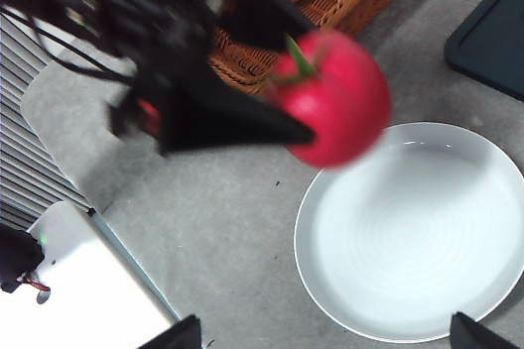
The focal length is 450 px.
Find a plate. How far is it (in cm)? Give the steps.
Position in the image: (413, 236)
Edge pixels: (314, 300), (518, 170)
Span in the image = sqrt((518 - 314)**2 + (300 - 170)**2) = 242 px
True span ~ 18.3 cm
Depth = focal length * true span / span in the image = 450 * 18.3 / 242 = 34.0 cm
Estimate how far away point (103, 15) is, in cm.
21.8
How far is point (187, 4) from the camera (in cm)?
21.8
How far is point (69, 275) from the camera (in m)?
0.475
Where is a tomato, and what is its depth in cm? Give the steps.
Position in the image: (338, 95)
Edge pixels: (289, 113), (383, 75)
Span in the image = sqrt((383 - 289)**2 + (113 - 75)**2) = 101 px
True span ~ 5.4 cm
Depth = focal length * true span / span in the image = 450 * 5.4 / 101 = 24.1 cm
